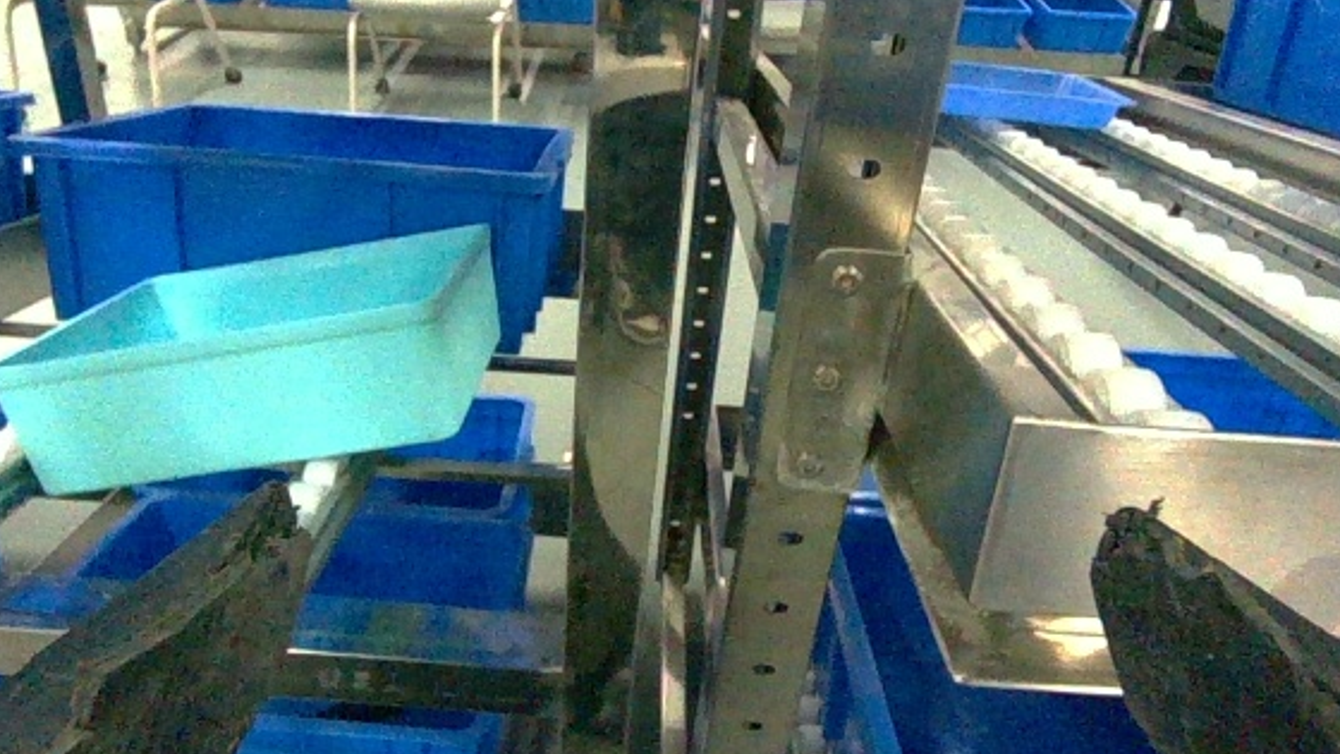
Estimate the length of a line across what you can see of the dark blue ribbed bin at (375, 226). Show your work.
Actual span ≈ 47.0 cm
Endpoints: (42, 200), (559, 241)
Span in pixels = √((559 − 42)² + (241 − 200)²) = 519 px
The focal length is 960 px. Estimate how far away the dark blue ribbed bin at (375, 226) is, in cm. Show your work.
Distance from the camera = focal length × actual span ÷ span in pixels = 960 × 47.0 ÷ 519 = 86.9 cm
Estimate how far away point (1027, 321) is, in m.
0.452
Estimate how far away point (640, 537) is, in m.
0.454
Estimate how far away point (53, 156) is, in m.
0.841
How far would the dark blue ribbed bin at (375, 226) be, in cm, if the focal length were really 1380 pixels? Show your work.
Distance from the camera = focal length × actual span ÷ span in pixels = 1380 × 47.0 ÷ 519 = 125.0 cm
